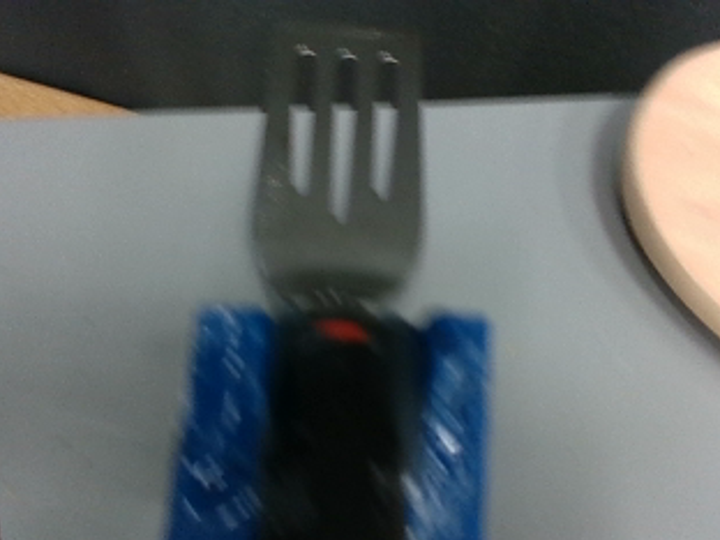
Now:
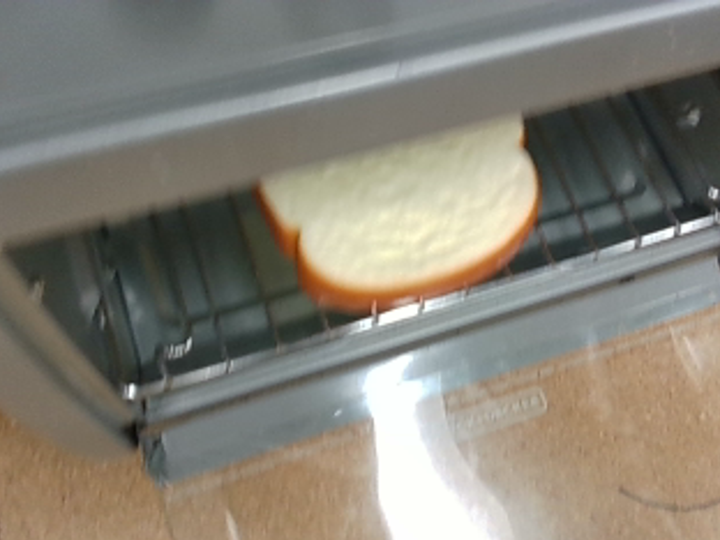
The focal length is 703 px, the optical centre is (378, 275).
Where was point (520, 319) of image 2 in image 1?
out of view
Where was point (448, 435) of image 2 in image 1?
out of view
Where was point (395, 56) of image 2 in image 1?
out of view
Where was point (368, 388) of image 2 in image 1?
out of view
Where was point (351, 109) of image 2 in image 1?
out of view
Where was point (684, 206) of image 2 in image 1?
out of view
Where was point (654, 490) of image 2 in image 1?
out of view
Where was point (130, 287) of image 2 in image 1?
out of view
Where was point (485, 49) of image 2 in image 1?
out of view
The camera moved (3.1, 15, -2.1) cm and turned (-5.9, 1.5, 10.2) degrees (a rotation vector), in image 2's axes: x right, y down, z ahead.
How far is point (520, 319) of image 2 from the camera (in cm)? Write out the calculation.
In image 1: out of view, so can't triangulate
Depth ~ 32.1 cm
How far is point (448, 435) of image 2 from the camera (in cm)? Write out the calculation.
In image 1: out of view, so can't triangulate
Depth ~ 37.3 cm
